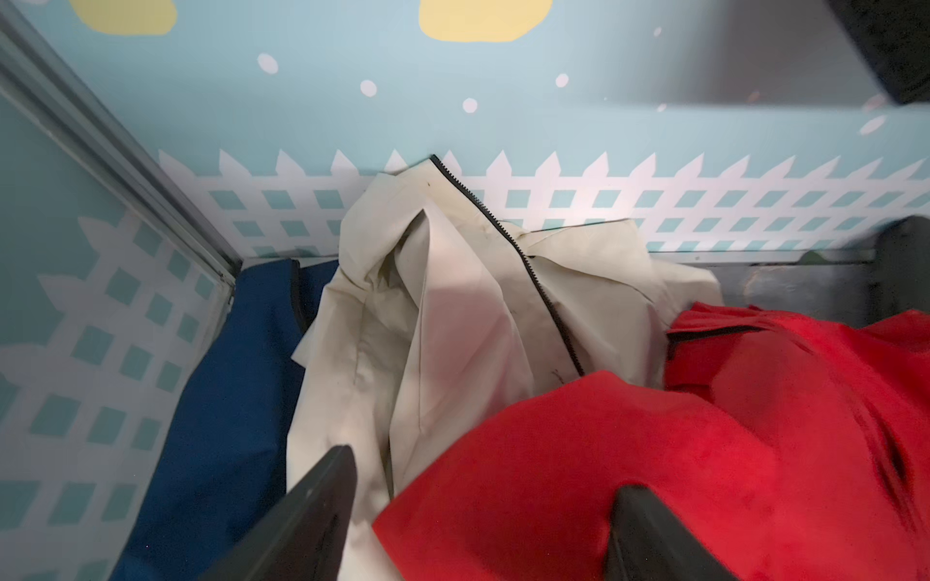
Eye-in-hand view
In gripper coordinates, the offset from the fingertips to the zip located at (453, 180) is 0.02 m left, 0.02 m up and 0.29 m forward.
